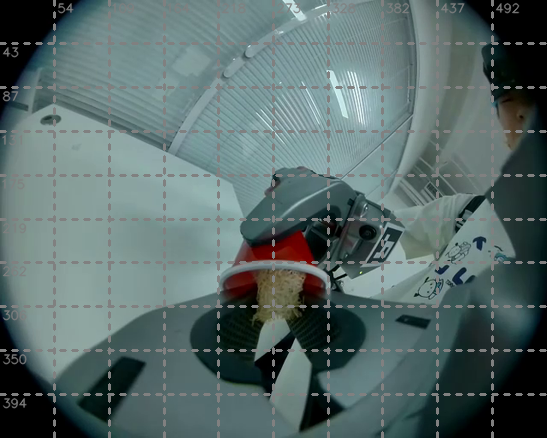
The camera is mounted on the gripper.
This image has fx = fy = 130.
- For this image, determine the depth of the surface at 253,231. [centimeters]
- 7.7 cm
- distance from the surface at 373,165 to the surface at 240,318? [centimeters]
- 154.7 cm
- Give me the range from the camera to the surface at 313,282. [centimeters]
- 8.5 cm
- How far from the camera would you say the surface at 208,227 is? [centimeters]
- 31.5 cm
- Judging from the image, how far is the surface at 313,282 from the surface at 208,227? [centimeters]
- 30.4 cm
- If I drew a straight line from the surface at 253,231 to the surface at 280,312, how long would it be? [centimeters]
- 6.1 cm
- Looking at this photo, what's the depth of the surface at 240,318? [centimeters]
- 6.6 cm
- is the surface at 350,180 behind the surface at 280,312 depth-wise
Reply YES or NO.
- YES
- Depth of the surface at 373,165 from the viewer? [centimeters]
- 105.8 cm
